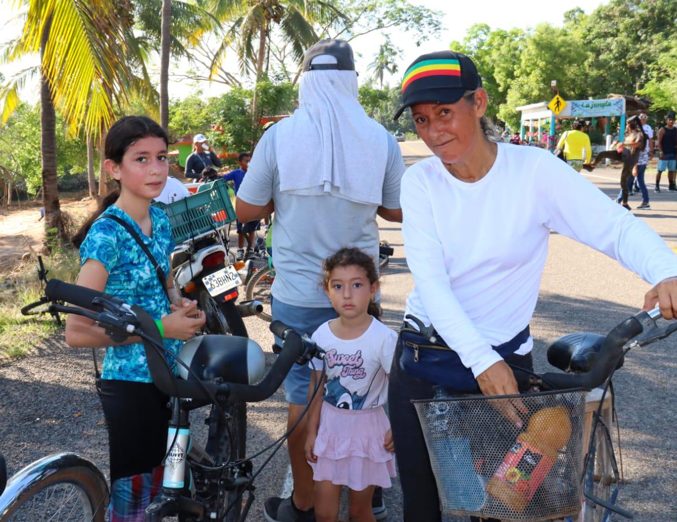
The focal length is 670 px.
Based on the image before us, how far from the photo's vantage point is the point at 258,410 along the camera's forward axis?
484cm

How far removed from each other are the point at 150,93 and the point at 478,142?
2116 centimetres

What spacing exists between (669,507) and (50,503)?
9.67 ft

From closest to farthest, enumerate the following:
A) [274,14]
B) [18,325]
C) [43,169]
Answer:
[18,325] → [43,169] → [274,14]

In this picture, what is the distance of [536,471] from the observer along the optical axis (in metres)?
1.78

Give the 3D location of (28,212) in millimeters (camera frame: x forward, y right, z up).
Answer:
(32975, -15238, 2375)

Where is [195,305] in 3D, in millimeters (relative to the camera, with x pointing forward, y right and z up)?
(2355, -505, -157)

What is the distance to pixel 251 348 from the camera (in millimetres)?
2173

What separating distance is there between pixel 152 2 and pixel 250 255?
24.0 m

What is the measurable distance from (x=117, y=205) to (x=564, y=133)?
1369 centimetres

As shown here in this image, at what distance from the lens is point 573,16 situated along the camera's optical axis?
64.2 meters

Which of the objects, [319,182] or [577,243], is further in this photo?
[577,243]

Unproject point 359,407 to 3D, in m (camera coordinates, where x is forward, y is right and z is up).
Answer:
(2.93, 0.09, -0.65)

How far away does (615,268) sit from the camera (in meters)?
8.91

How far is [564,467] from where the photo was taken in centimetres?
181

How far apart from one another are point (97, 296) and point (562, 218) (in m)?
1.39

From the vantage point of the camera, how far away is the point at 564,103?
30986mm

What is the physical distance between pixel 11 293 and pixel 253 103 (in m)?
21.5

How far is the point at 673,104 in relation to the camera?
3092 centimetres

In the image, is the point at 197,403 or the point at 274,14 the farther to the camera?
the point at 274,14

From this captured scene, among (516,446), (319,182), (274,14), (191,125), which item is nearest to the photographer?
(516,446)

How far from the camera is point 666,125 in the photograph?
57.1 feet
